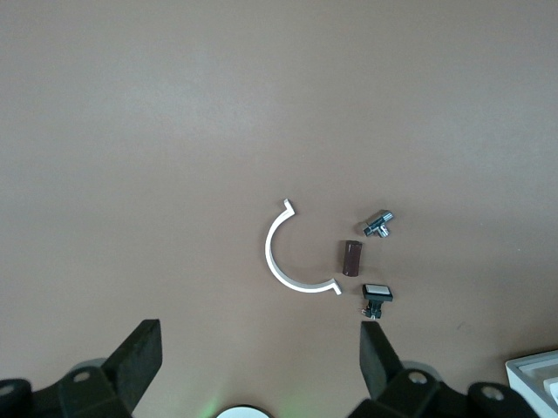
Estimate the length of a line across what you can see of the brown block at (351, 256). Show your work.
Real size: about 6.6 cm
Edge pixels: (349, 276), (354, 240)
Size in the image = sqrt((354 - 349)^2 + (276 - 240)^2) = 36 px
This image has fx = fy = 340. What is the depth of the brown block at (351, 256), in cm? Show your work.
Depth = focal length * real size / size in the image = 340 * 6.6 / 36 = 62.3 cm
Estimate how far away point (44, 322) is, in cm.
69.2
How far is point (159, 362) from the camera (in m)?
0.160
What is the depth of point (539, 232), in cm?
60.2
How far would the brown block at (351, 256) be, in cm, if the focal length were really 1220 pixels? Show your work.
Depth = focal length * real size / size in the image = 1220 * 6.6 / 36 = 223.7 cm
